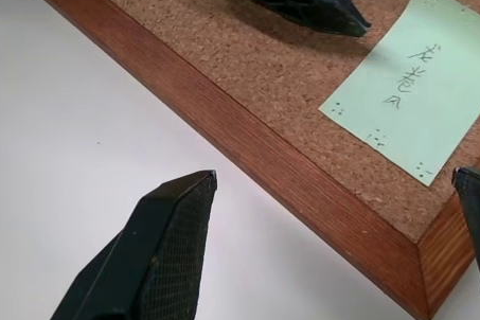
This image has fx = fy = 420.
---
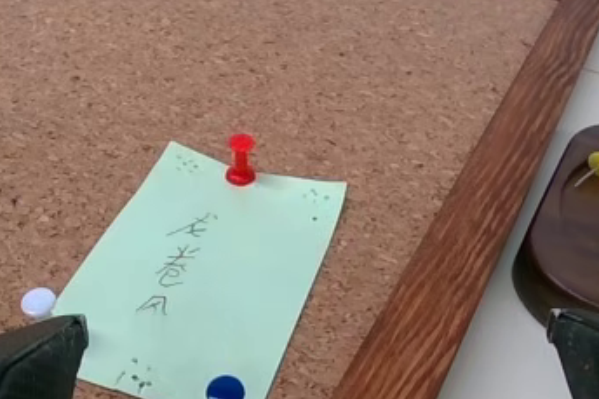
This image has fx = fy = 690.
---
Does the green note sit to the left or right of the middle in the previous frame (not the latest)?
right
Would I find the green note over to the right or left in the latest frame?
left
